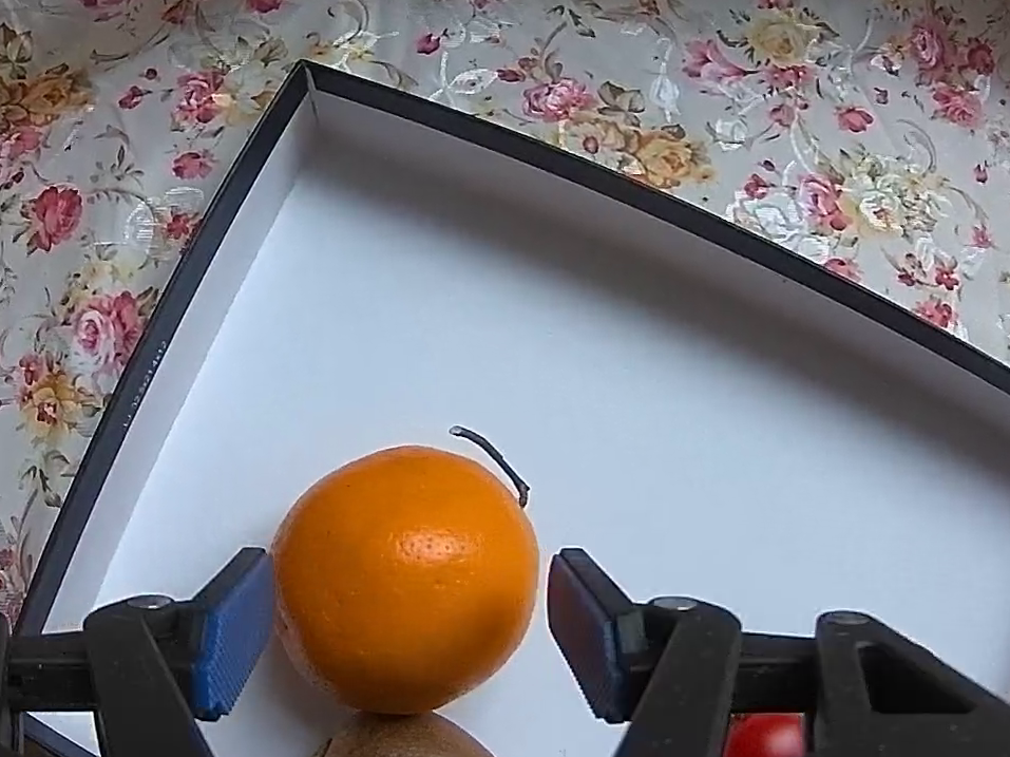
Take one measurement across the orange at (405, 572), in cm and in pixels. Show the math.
Physical span ≈ 6.4 cm
Opposite edges: (405, 447), (405, 713)
Span in pixels = 713 − 447 = 266 px
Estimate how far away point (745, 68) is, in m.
0.277
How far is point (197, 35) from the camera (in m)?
0.274
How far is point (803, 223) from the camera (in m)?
0.257
